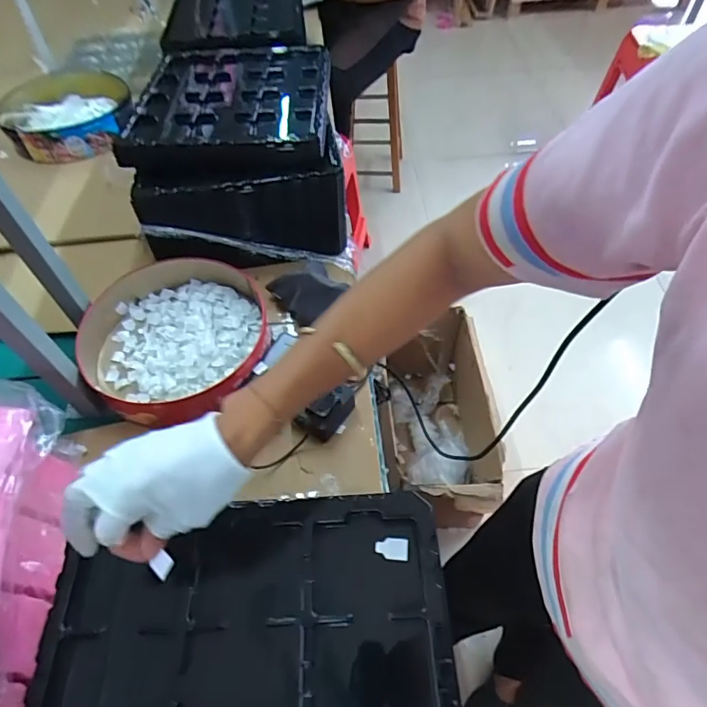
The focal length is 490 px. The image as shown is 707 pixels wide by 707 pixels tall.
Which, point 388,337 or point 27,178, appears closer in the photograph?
point 388,337

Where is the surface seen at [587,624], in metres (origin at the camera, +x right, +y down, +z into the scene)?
(0.184, 0.214, 0.387)

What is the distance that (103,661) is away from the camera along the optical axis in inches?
15.95

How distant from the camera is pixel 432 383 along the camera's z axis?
1.498m

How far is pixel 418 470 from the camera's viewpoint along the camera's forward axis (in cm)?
127.1

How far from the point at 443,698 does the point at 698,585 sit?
242 mm

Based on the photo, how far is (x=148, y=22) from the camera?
142.9cm

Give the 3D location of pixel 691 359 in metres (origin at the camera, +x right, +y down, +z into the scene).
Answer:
(0.152, 0.003, 0.221)

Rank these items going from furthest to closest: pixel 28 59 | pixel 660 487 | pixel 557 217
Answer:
pixel 28 59 > pixel 557 217 > pixel 660 487

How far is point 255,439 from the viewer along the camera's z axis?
14.64 inches

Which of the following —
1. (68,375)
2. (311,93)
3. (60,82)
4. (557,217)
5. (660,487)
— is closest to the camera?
(660,487)

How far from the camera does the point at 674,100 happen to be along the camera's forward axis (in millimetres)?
206

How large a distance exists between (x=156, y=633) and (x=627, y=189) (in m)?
0.482

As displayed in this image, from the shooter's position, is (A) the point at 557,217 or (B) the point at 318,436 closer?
(A) the point at 557,217

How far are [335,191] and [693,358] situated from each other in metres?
0.671

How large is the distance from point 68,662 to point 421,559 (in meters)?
0.304

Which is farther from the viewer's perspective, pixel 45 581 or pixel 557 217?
pixel 45 581

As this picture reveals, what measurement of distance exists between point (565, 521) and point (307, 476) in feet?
1.141

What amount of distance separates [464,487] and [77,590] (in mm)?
799

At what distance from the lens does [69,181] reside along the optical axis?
47.68 inches

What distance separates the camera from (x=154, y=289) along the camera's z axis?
0.836m

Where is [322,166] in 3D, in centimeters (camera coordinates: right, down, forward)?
(-4.9, -29.5, 77.5)

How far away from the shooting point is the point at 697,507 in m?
0.222
